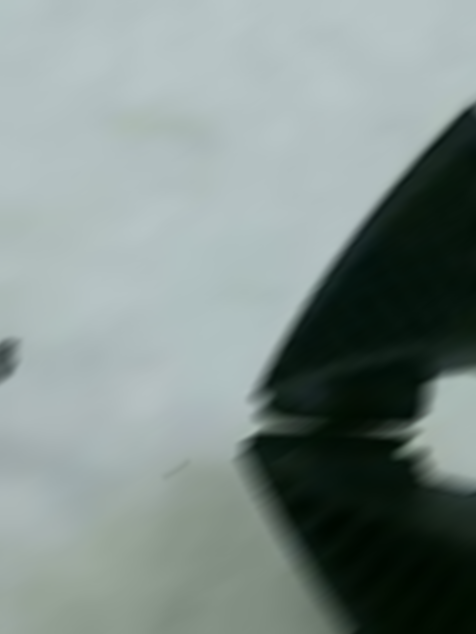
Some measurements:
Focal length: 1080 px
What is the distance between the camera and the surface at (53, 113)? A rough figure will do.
16 centimeters

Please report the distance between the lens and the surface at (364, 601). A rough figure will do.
11 centimeters

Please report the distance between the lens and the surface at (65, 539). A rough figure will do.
14 centimeters

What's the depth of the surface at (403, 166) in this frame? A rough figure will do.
16 centimeters

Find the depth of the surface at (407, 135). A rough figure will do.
16 centimeters

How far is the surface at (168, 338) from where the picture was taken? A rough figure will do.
15 centimeters

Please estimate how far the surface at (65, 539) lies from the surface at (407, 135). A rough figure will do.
7 centimeters

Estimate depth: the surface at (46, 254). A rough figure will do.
15 centimeters

